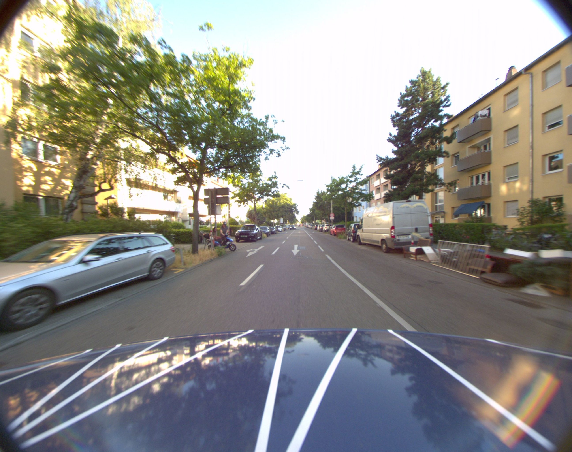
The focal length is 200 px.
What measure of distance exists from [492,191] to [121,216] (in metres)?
28.1

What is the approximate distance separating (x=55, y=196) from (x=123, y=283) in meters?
11.4

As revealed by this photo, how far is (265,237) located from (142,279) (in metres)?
19.8

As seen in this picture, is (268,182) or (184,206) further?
(184,206)

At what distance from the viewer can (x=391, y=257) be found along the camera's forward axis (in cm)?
1013

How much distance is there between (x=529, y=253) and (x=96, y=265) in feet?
48.0

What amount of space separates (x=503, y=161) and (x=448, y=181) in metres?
5.82

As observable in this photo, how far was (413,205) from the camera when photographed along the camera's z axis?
389 inches

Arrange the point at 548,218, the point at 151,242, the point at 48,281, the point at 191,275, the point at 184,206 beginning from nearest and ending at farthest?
1. the point at 48,281
2. the point at 151,242
3. the point at 191,275
4. the point at 548,218
5. the point at 184,206

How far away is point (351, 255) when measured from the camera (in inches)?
432

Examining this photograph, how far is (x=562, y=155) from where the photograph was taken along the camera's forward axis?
12217 mm

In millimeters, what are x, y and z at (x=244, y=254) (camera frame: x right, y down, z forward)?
(-2540, 1556, 11858)

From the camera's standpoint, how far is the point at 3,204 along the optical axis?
7999mm

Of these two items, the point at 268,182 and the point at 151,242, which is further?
the point at 268,182

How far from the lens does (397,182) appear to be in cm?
1919

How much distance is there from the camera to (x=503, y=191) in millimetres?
15855

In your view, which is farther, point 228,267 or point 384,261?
point 384,261

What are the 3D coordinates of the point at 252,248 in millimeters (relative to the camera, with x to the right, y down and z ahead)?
(-2530, 1499, 14700)

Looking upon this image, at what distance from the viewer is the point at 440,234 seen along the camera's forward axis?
12714 millimetres

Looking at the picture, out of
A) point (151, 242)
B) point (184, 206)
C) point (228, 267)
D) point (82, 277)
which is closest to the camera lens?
point (82, 277)

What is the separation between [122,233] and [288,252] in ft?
28.9

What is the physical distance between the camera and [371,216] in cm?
1242

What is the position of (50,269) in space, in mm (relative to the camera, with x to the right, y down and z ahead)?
(-4700, 811, 3985)
